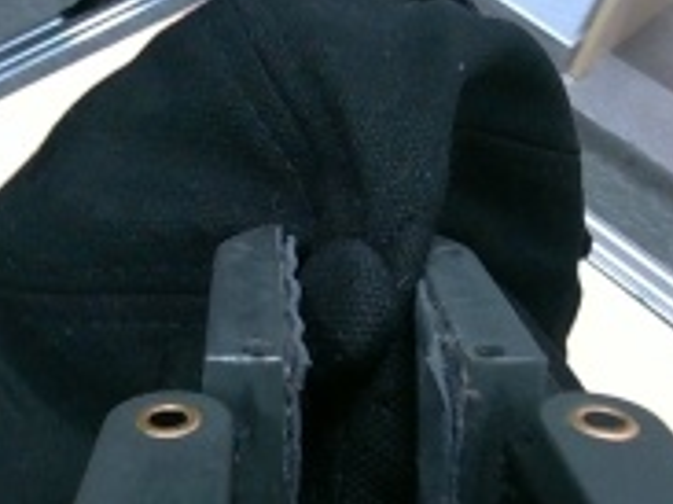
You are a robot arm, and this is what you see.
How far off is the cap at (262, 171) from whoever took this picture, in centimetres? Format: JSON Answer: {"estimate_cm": 11.6}
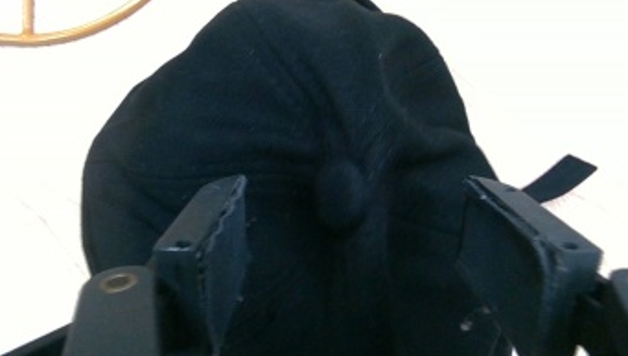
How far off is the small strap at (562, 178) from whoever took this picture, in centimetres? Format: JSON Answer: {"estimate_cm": 21.7}
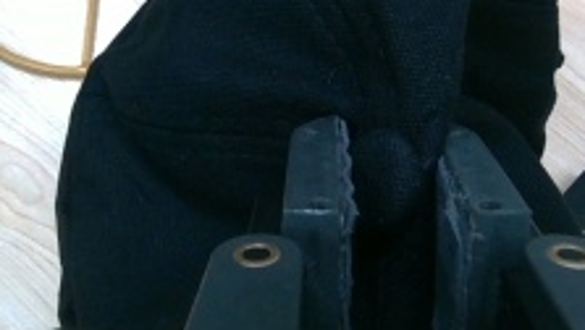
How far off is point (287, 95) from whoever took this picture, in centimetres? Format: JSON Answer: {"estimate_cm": 11.4}
